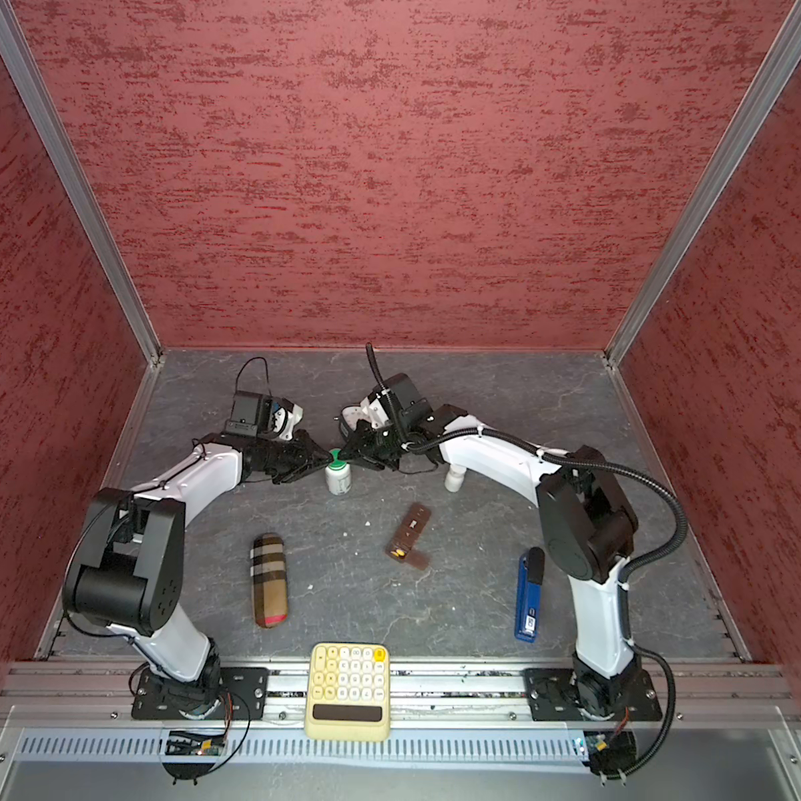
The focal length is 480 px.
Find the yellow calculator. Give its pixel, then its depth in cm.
(348, 692), 74.0 cm
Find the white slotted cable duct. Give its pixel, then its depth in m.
(33, 746), 0.723 m
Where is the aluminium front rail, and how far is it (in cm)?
(32, 695), 77.7 cm
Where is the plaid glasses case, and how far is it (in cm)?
(269, 551), 87.4 cm
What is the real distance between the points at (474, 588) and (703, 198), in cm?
85.6
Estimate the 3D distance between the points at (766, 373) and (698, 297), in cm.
23.0
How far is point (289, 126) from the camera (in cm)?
84.1
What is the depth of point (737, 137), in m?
0.83
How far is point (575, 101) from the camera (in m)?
0.81
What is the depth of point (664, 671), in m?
0.70
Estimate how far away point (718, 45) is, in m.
0.75
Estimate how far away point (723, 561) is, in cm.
90.8
